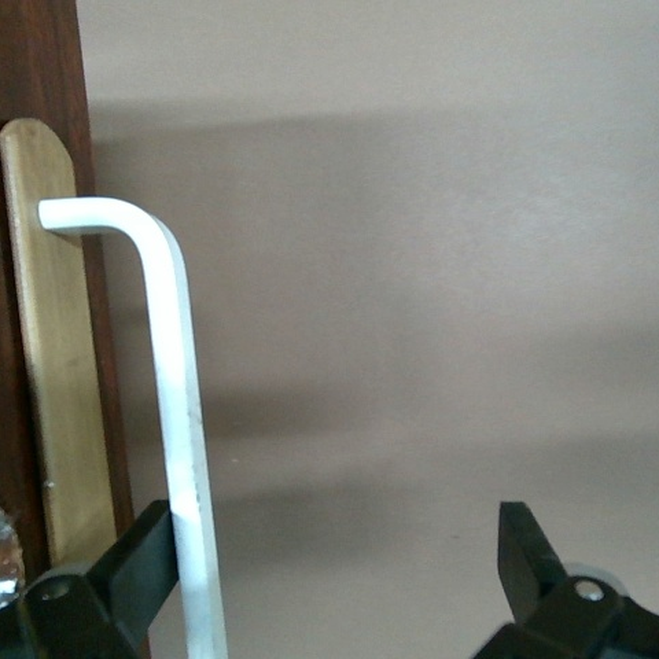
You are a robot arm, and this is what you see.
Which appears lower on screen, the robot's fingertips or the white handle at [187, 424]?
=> The robot's fingertips.
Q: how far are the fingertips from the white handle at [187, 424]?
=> 62 mm.
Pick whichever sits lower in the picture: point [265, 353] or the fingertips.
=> The fingertips.
